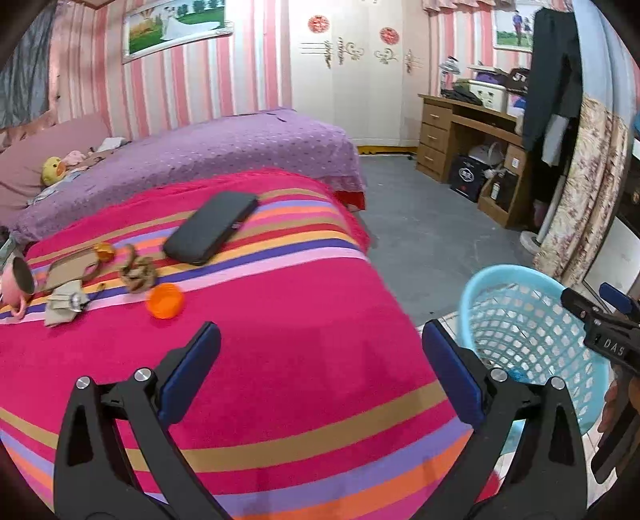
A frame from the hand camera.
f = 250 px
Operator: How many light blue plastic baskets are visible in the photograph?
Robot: There is one light blue plastic basket.
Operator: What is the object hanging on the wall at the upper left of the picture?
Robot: A framed picture
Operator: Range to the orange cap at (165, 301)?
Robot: 8.1 inches
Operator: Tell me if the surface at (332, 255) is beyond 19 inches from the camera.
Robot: Nope
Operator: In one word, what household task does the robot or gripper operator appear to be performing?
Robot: Tidying
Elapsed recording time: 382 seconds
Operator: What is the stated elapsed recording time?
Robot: 382 seconds
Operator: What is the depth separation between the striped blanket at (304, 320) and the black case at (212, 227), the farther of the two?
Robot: 3.7 inches
